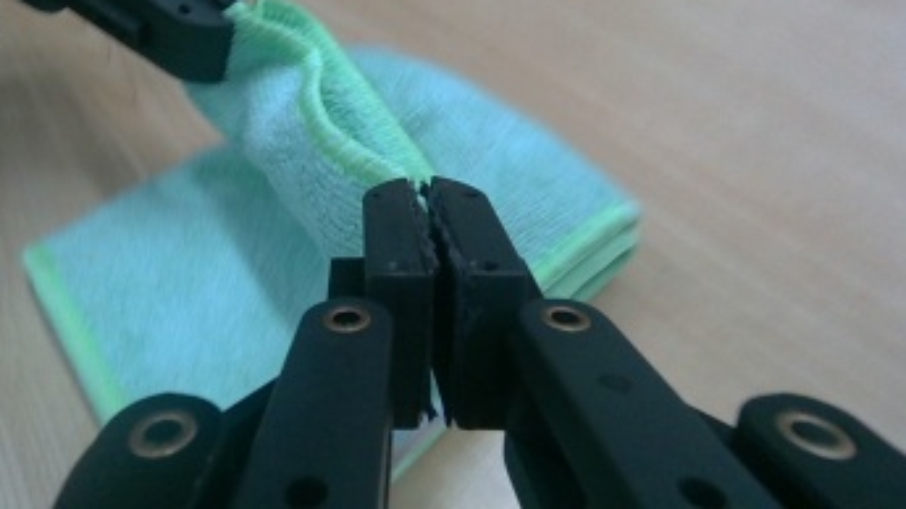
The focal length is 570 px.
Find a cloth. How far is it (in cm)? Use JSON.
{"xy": [127, 303], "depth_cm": 15.6}
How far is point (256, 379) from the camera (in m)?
0.131
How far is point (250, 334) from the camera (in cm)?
14.0
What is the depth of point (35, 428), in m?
0.142
